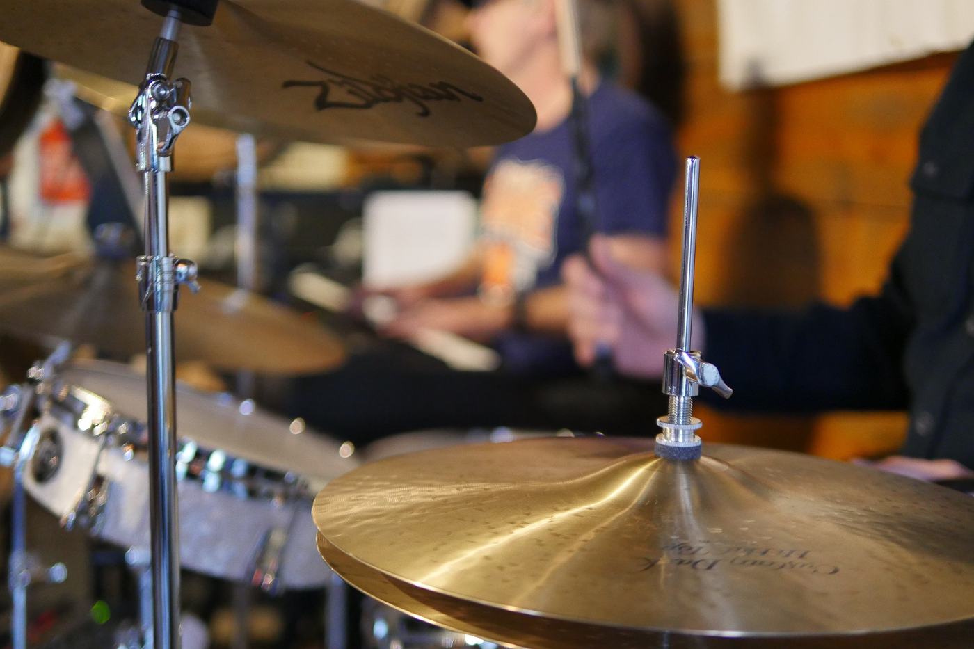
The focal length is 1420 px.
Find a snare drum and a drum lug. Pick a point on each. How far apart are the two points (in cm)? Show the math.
Snare drum: pixel (211, 469), depth ≈ 135.1 cm
Drum lug: pixel (90, 499), depth ≈ 133.7 cm
Offset across the image ≈ 11.5 cm
Depth offset = 135.1 − 133.7 = 1.4 cm
Total distance = √(offset across the image² + depth offset²) = √(11.5² + 1.4²) = 11.6 cm
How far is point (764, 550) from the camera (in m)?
0.938
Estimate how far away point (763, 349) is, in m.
1.714
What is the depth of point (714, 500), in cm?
99.7
